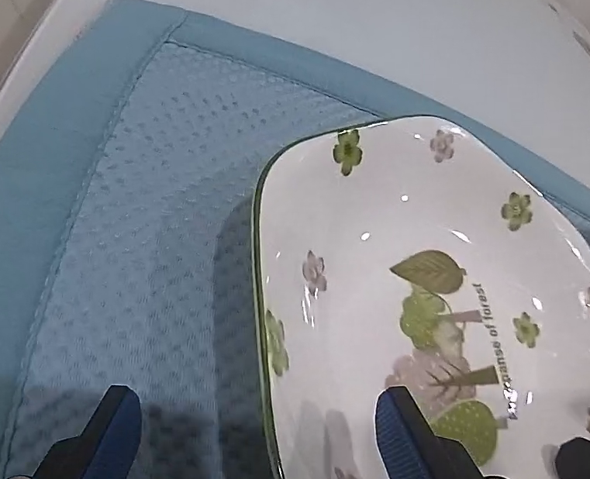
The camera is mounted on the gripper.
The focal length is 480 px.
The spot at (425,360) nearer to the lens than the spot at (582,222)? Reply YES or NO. YES
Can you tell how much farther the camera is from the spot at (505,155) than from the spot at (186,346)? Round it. Something like 13 cm.
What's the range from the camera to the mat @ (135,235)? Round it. It's roughly 15 cm from the lens.
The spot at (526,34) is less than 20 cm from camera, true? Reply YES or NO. NO
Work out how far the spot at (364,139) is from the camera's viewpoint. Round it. Roughly 18 cm from the viewpoint.
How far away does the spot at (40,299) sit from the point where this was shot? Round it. 12 cm from the camera.
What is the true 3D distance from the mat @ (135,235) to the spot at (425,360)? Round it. They're about 11 cm apart.
